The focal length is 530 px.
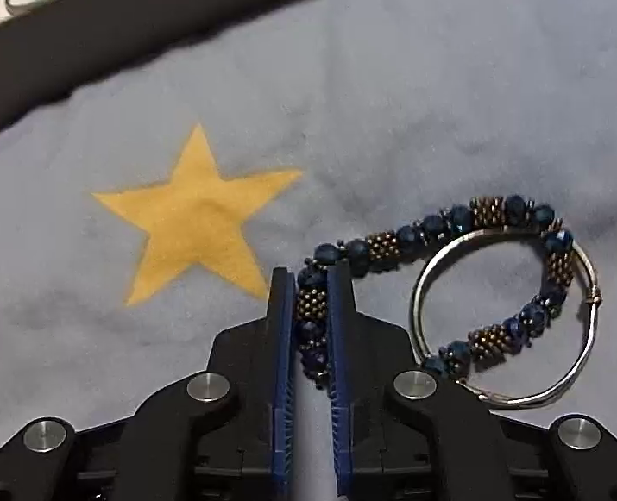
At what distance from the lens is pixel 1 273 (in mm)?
126

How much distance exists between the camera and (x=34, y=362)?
116 millimetres

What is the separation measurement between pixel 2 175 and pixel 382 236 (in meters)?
0.11

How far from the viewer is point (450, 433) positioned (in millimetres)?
74

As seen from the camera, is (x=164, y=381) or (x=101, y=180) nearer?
(x=164, y=381)

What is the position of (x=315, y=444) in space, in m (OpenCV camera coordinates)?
(0.001, 0.043, 0.112)

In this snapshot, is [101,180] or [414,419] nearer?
[414,419]

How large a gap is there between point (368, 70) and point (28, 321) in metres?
0.12

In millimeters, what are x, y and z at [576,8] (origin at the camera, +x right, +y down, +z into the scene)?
(94, -80, 153)

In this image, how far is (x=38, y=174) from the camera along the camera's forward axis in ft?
0.47

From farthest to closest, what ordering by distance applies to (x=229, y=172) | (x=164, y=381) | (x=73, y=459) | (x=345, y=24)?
(x=345, y=24), (x=229, y=172), (x=164, y=381), (x=73, y=459)

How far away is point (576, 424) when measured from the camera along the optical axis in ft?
0.24

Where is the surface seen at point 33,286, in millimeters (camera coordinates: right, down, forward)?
(-70, 12, 124)

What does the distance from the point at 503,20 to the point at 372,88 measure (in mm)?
54

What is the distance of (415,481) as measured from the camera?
0.07m

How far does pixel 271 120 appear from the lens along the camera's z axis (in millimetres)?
144

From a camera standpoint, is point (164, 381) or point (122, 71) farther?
point (122, 71)

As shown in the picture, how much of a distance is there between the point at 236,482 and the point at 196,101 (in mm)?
111

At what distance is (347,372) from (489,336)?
0.04 metres

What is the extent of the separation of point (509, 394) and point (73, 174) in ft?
0.42

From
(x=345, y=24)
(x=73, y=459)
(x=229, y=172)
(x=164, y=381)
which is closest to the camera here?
(x=73, y=459)

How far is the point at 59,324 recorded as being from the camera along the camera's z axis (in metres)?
0.12

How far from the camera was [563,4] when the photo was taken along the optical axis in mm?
154
